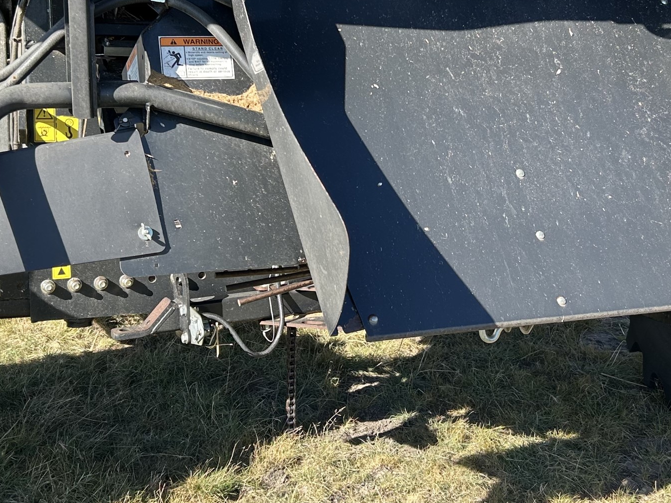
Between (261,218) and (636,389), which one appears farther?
(636,389)

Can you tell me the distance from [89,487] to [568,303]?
145cm

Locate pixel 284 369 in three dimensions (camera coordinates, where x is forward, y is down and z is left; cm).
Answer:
(382, 42, 18)

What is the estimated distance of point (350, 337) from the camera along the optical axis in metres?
4.18

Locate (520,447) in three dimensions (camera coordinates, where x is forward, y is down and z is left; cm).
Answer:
(327, 61, -58)

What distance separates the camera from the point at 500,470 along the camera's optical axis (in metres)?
3.11

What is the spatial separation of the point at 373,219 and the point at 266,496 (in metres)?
1.05

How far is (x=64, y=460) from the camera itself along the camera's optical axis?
3.07 meters

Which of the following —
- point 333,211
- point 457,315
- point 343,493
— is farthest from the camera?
point 343,493

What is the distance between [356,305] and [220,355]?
185cm

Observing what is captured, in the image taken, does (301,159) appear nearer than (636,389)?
Yes

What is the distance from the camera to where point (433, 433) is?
11.1 ft

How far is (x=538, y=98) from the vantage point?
252 cm

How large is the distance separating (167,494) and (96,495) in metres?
0.19

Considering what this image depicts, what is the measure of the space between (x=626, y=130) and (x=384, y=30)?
2.13 ft

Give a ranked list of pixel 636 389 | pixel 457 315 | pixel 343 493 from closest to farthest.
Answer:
pixel 457 315
pixel 343 493
pixel 636 389

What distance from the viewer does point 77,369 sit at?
3774 millimetres

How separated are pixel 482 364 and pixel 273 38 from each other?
1887 mm

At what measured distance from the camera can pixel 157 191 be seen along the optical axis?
7.20 feet

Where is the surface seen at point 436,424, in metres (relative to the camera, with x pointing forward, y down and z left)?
(3.44, 0.56, -0.33)

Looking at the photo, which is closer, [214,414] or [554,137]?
[554,137]

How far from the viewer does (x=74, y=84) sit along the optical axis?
2.17 m

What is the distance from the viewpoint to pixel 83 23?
216 cm
